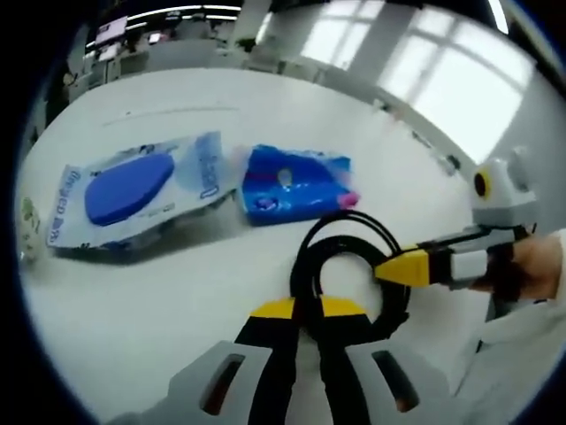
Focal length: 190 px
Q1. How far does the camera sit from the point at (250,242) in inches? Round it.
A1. 6 inches, roughly.

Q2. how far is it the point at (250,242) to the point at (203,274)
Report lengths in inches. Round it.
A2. ~2 inches

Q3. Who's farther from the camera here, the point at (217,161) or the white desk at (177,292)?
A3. the point at (217,161)

